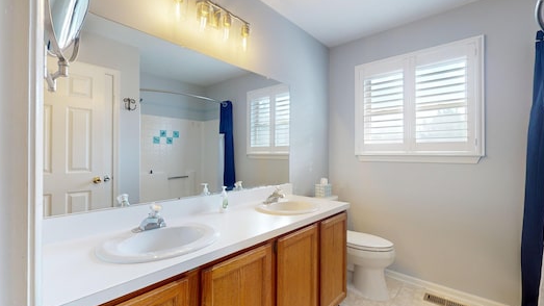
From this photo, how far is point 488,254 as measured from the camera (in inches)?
83.0

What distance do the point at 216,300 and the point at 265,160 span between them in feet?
4.21

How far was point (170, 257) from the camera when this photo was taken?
2.95 feet

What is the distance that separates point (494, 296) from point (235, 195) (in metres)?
2.13

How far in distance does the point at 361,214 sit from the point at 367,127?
897mm

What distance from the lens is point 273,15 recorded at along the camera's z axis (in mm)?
2179

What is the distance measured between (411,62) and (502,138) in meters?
0.93

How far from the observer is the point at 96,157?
1182 millimetres

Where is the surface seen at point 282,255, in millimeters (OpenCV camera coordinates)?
(50, 546, 1362)

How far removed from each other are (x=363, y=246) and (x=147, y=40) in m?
2.15

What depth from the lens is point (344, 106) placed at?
2797 millimetres

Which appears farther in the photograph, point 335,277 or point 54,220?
point 335,277

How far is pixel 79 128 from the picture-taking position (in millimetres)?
1121

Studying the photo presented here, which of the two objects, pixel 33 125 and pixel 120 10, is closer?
pixel 33 125

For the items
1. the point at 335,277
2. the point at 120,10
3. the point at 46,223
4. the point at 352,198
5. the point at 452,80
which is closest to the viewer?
the point at 46,223

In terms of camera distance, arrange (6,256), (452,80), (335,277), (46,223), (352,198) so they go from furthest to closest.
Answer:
1. (352,198)
2. (452,80)
3. (335,277)
4. (46,223)
5. (6,256)

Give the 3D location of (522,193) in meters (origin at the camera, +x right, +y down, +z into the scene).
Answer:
(1.82, 0.29, 1.99)

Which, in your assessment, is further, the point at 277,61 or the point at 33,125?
the point at 277,61

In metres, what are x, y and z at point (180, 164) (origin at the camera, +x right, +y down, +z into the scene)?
(-0.58, 0.08, 1.56)

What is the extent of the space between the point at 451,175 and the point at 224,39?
2.14 m

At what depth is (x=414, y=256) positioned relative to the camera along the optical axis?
7.90 feet

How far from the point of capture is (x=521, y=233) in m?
1.96

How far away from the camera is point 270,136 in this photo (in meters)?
2.22
